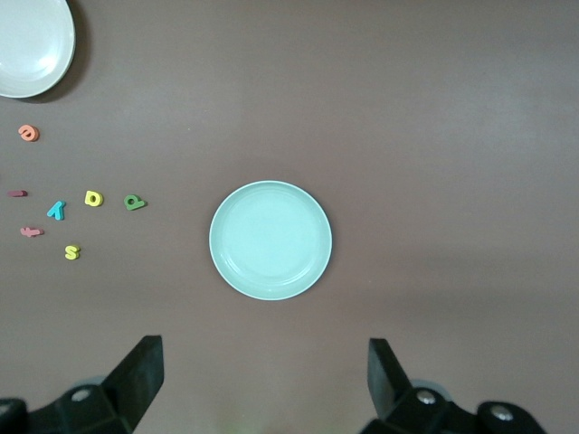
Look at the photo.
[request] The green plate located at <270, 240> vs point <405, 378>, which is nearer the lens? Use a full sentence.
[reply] Comparing the green plate located at <270, 240> and point <405, 378>, the smaller distance from the camera belongs to point <405, 378>.
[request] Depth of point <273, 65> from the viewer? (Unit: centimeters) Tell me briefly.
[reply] Looking through the camera, point <273, 65> is about 54.6 centimeters away.
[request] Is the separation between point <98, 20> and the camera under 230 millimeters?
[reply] No.
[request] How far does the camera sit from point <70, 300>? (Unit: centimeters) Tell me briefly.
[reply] The camera is separated from point <70, 300> by 62.5 centimeters.
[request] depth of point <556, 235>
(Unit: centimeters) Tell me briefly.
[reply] In camera coordinates, point <556, 235> has a depth of 57.4 centimeters.
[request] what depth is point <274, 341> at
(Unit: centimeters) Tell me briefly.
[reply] The range from the camera to point <274, 341> is 62.3 centimeters.
